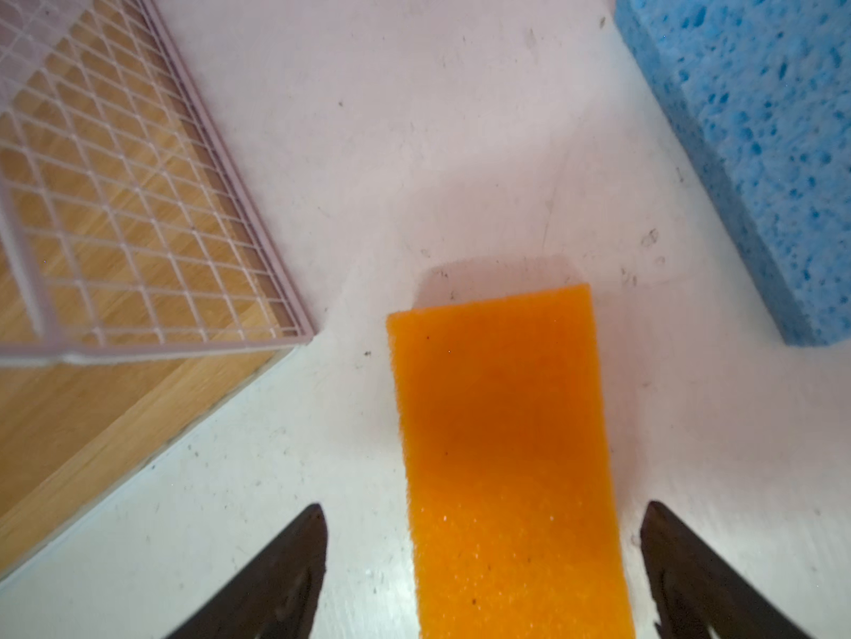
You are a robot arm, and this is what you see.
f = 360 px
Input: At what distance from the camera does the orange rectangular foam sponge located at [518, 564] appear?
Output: It's about 11.0 centimetres away.
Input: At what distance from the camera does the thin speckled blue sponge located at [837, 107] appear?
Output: It's about 9.7 centimetres away.
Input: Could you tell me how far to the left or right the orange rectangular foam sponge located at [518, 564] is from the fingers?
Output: 1.3 centimetres to the right, approximately.
